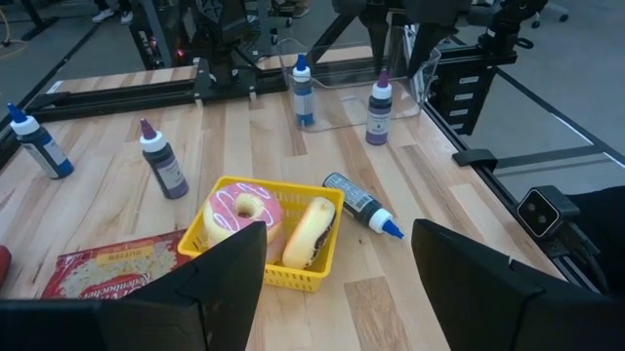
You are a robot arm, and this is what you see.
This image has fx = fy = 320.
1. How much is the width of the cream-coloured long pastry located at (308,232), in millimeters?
32
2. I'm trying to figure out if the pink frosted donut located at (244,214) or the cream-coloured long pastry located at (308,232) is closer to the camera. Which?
cream-coloured long pastry
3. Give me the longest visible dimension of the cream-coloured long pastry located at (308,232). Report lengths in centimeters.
7.4
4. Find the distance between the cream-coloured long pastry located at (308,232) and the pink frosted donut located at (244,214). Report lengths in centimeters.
8.5
